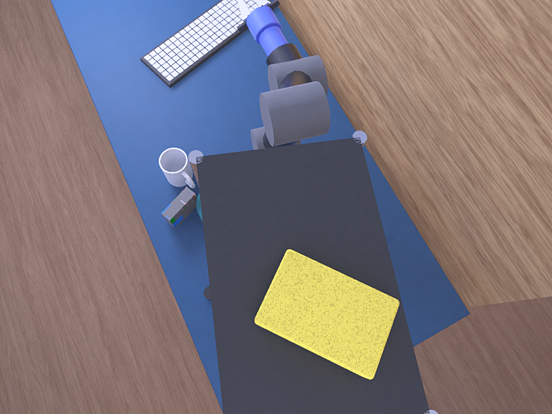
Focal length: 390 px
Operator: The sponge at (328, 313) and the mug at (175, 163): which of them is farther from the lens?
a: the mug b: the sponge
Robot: a
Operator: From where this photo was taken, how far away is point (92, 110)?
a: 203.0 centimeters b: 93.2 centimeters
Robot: a
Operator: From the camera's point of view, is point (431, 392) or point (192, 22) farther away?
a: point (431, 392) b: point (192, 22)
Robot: a
